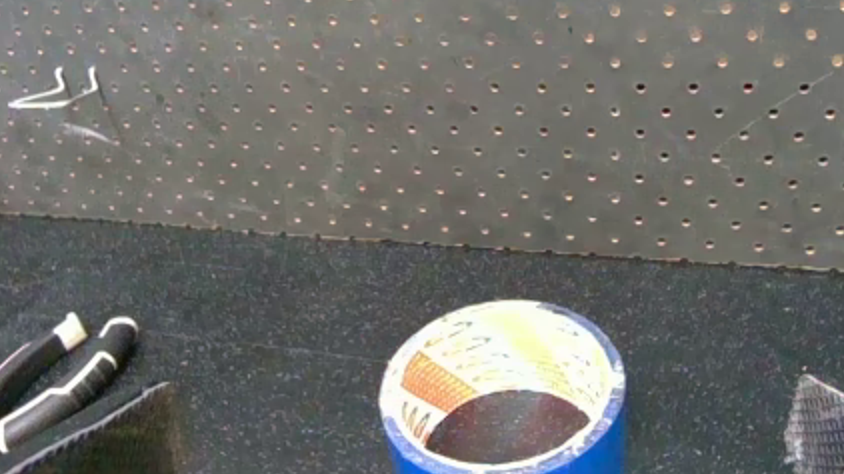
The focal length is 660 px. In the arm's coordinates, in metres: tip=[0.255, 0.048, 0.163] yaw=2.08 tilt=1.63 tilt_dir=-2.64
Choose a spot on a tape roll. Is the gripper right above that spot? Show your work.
Tape roll: pixel (507, 411)
Where the gripper would land: below the image
Error right in the image ≈ -0.016 m
Error up in the image ≈ 0.141 m
Image right, in the arm's axes = (cos(yaw), sin(yaw)) = (cos(2.08), sin(2.08)) = (-0.487, 0.873)
Image up, in the arm's axes = (-sin(yaw), cos(yaw)) = (-0.873, -0.487)
Move = error right * image right + error up * image up = -0.016 * (-0.487, 0.873) + 0.141 * (-0.873, -0.487) = (-0.115, -0.083) m
New position = tip + move = (0.255, 0.048) + (-0.115, -0.083) = (0.140, -0.035) m
Length of the move = sqrt((-0.115)^2 + (-0.083)^2) = 0.142 m
Lined up (within 0.02 m)? 0.142 >= 0.02, so no
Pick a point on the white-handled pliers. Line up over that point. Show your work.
White-handled pliers: pixel (43, 405)
Where the gripper would land: below the image
Error right in the image ≈ -0.241 m
Error up in the image ≈ 0.134 m
Image right, in the arm's axes = (cos(yaw), sin(yaw)) = (cos(2.08), sin(2.08)) = (-0.487, 0.873)
Image up, in the arm's axes = (-sin(yaw), cos(yaw)) = (-0.873, -0.487)
Move = error right * image right + error up * image up = -0.241 * (-0.487, 0.873) + 0.134 * (-0.873, -0.487) = (0.000, -0.276) m
New position = tip + move = (0.255, 0.048) + (0.000, -0.276) = (0.255, -0.228) m
Length of the move = sqrt(0.000^2 + (-0.276)^2) = 0.276 m
Lined up before moving (within 0.02 m)? 0.276 >= 0.02, so no
